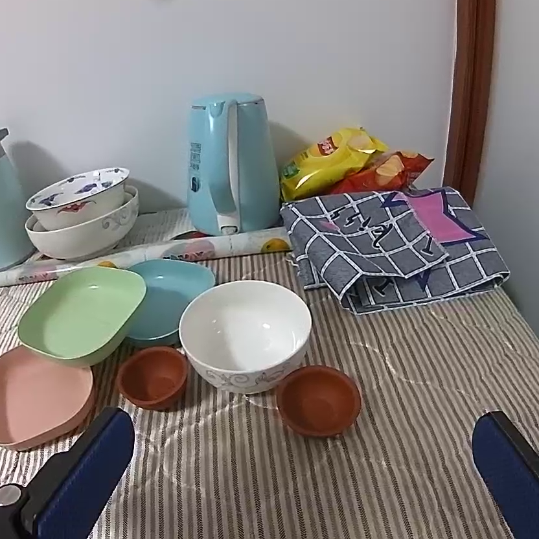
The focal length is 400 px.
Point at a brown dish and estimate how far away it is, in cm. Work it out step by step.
Location: (319, 401)
Edge pixels: (281, 414), (358, 388)
Apparent size = √((358 - 281)² + (414 - 388)²) = 81 px
Actual size ≈ 7.1 cm
Depth = focal length · actual size / apparent size = 400 · 7.1 / 81 = 35.1 cm
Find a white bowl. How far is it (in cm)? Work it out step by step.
Location: (243, 331)
Edge pixels: (180, 337), (308, 337)
Apparent size = 308 - 180 = 128 px
Actual size ≈ 11.9 cm
Depth = focal length · actual size / apparent size = 400 · 11.9 / 128 = 37.2 cm
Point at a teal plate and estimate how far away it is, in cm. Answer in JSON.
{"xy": [175, 284], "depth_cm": 49.1}
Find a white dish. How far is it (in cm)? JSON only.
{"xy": [107, 196], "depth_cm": 51.4}
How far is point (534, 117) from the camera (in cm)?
49.8
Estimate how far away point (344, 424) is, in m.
0.317
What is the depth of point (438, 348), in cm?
41.5
